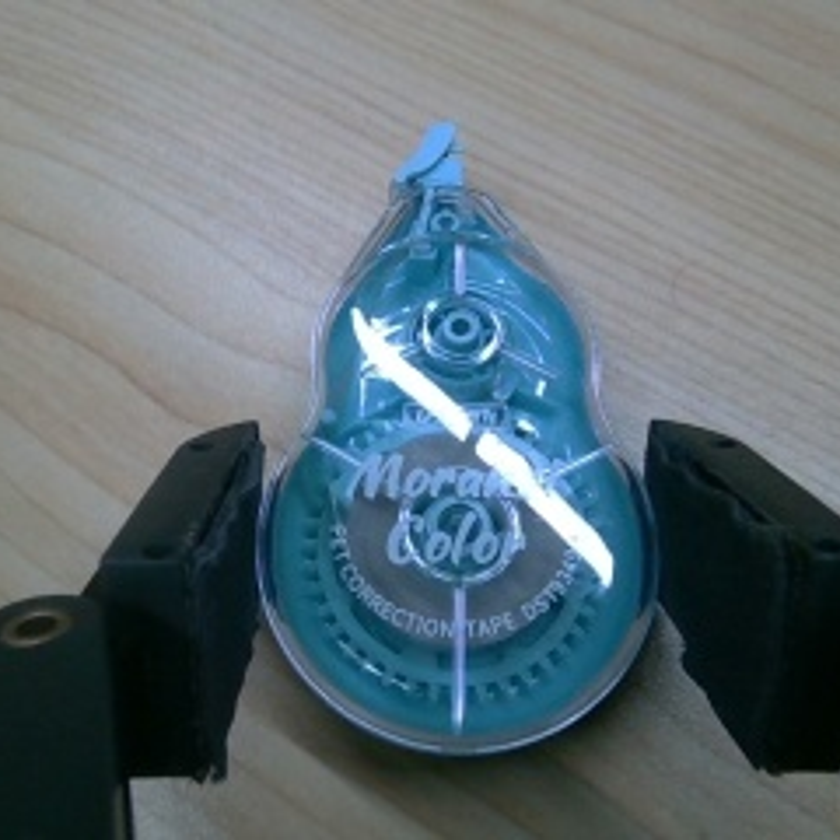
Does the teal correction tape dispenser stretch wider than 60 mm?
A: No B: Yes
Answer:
A: No
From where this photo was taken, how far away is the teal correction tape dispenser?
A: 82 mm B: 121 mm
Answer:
A: 82 mm
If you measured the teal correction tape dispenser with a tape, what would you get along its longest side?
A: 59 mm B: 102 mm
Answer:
A: 59 mm
